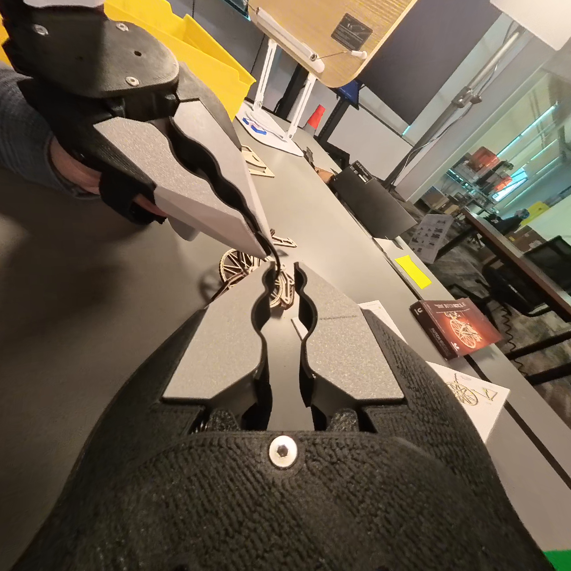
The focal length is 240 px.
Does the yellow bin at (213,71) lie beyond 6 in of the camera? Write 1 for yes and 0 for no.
1
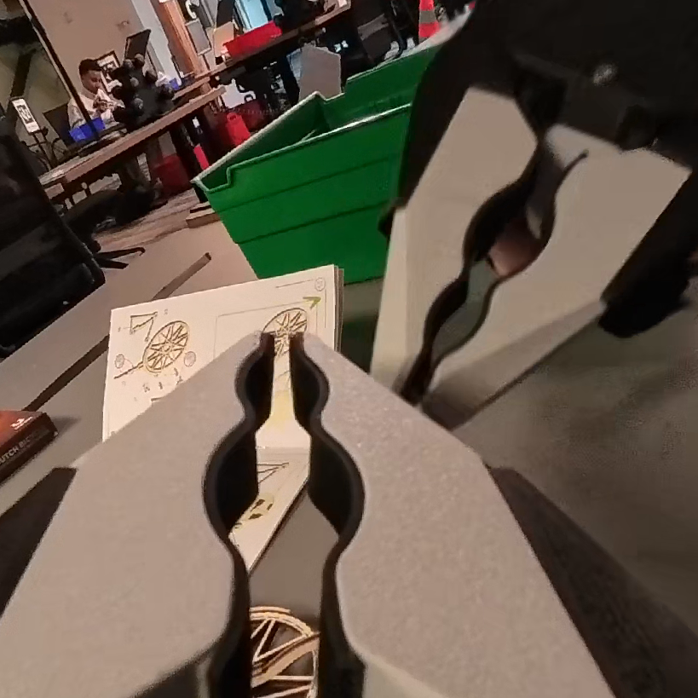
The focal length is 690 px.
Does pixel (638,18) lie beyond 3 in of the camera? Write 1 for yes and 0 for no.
1
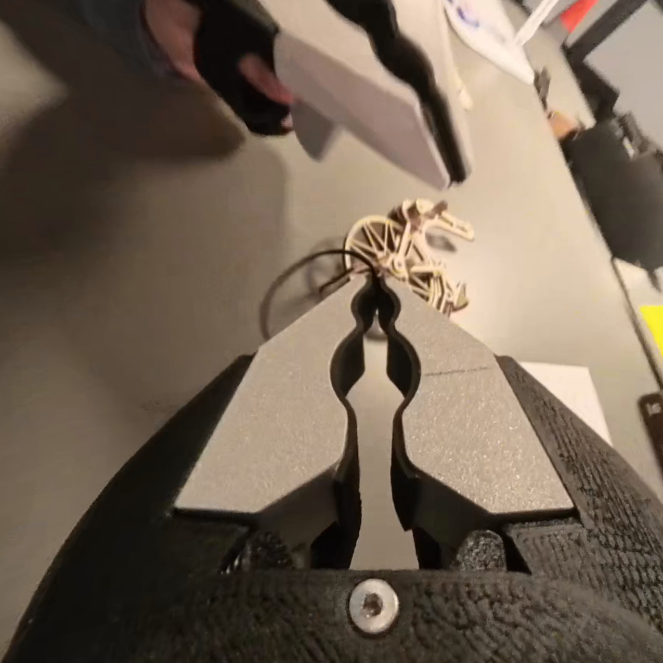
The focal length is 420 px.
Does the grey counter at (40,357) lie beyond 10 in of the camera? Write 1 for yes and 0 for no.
0
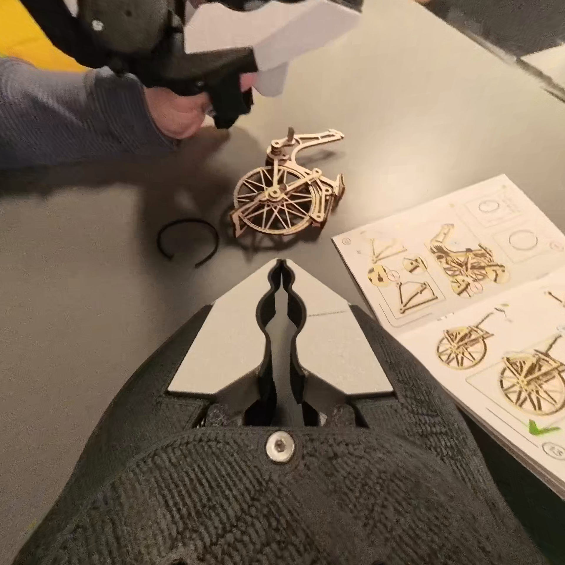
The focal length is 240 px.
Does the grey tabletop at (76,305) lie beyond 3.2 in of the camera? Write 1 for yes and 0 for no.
1
